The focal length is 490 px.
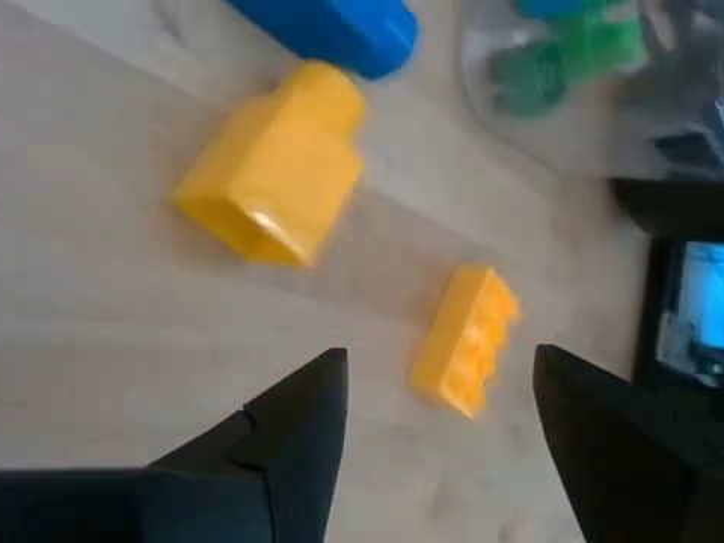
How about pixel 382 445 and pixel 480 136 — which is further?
pixel 480 136

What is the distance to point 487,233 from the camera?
252mm

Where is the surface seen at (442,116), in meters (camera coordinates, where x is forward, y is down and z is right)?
(0.219, -0.069, 0.037)

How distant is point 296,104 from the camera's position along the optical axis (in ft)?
0.42

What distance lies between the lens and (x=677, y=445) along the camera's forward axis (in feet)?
0.19

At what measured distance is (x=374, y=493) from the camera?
204 mm

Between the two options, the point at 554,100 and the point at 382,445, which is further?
the point at 554,100

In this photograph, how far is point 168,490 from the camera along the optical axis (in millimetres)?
41

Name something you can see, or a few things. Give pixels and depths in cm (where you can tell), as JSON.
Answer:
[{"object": "blue brick", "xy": [344, 23]}, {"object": "small yellow brick", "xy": [465, 340], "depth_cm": 21.3}]

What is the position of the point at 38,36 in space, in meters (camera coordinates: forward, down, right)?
(0.113, -0.052, -0.072)

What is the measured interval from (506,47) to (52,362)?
0.24 metres

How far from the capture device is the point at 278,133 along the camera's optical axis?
0.12m

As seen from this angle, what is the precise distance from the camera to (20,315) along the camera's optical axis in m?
0.12

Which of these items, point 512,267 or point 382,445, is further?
point 512,267

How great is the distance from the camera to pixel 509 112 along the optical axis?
24.5cm

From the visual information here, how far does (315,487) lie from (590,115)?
0.34 m

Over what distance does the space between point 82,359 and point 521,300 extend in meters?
0.23

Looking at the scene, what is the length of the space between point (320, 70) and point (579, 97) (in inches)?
9.73
